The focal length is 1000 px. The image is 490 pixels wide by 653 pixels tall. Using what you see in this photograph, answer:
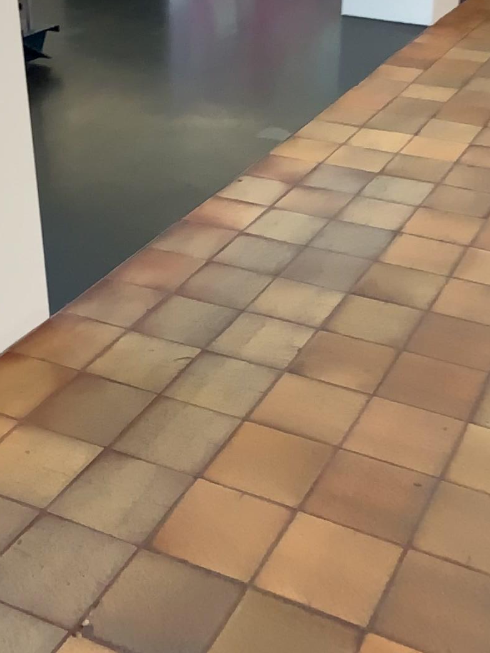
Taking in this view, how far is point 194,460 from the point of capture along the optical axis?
2.41 meters

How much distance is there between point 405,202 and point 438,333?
3.10 ft

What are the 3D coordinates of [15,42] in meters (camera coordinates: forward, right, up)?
(2.56, -0.60, 0.74)

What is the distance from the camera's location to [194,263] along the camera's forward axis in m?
3.28

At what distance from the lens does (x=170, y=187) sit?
12.5ft

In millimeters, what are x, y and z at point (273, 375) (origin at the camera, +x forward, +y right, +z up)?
(2719, 78, -131)

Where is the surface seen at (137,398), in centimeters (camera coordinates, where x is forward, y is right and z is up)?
(262, -28, -19)

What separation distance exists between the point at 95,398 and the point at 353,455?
686mm

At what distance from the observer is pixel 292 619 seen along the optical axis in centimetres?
199

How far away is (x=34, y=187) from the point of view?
3.67 meters

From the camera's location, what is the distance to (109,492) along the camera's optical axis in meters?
2.31

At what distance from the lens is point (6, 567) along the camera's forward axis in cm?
210

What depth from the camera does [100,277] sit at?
126 inches

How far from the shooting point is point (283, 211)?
3639mm
